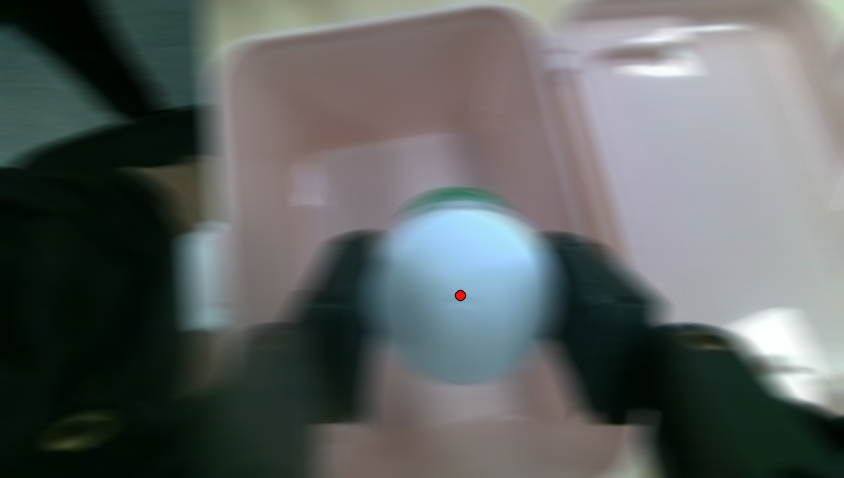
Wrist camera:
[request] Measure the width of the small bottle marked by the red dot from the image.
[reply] About 3.9 cm
